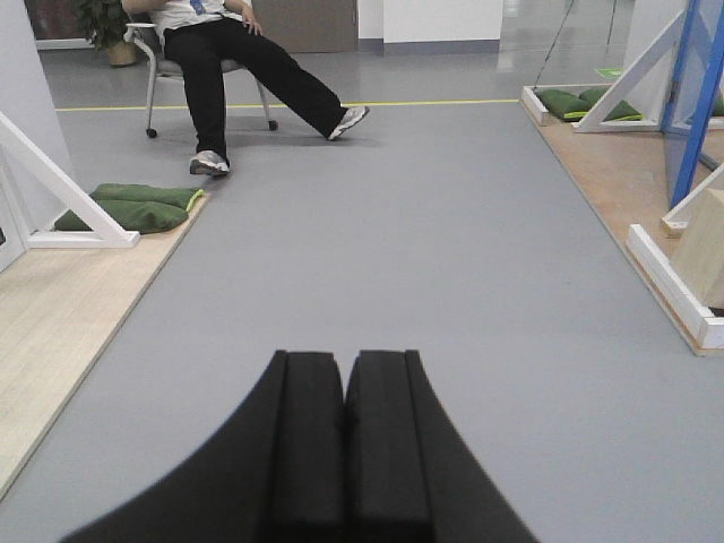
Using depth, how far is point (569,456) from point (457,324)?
Best guess: 0.47 m.
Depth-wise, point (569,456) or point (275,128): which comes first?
Point (569,456) is in front.
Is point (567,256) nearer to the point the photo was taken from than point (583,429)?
Nope
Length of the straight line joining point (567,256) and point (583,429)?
About 0.74 m.
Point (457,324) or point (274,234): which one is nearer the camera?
Point (457,324) is closer.
